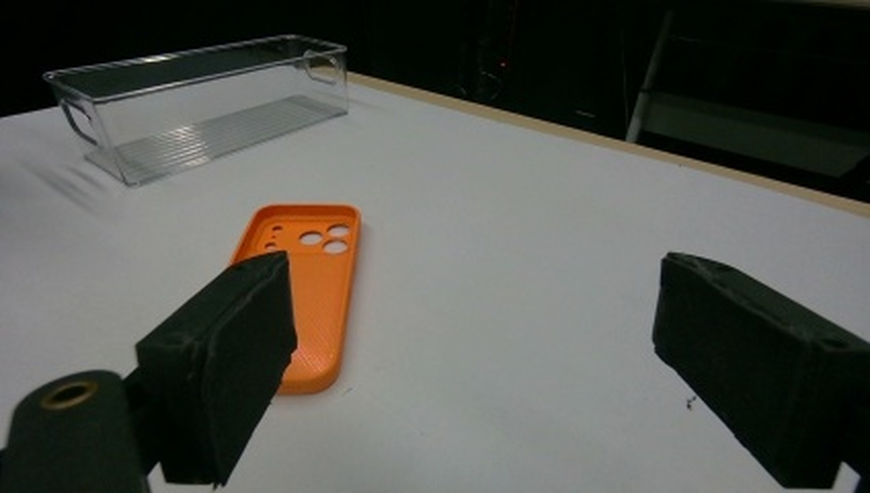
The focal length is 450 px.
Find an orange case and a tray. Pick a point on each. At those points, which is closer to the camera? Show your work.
Orange case: at (306, 231), depth: about 31.9 cm
Tray: at (165, 111), depth: about 36.6 cm
Depths: 31.9 < 36.6
Answer: orange case
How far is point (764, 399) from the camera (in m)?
0.069
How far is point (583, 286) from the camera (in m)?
0.282
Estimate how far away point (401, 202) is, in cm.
36.1
